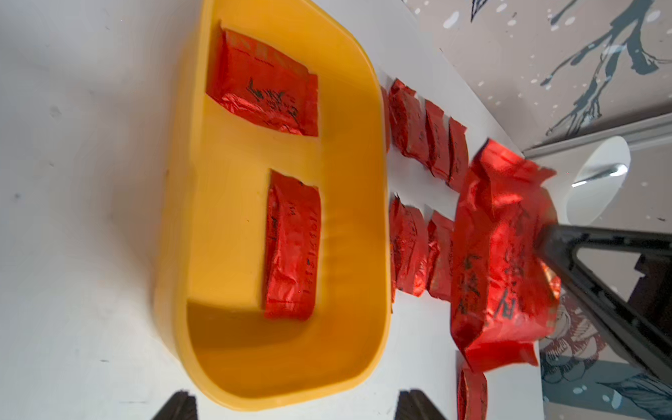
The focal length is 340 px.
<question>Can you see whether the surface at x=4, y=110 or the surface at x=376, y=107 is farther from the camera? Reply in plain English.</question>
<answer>From the camera's viewpoint, the farther of the surface at x=4, y=110 and the surface at x=376, y=107 is the surface at x=376, y=107.</answer>
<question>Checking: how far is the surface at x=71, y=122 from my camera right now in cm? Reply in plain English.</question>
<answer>The scene depth at the surface at x=71, y=122 is 17.2 centimeters.</answer>
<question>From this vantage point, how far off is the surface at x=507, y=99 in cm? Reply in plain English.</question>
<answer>Along the camera's viewing axis, the surface at x=507, y=99 is 75.5 centimeters out.</answer>
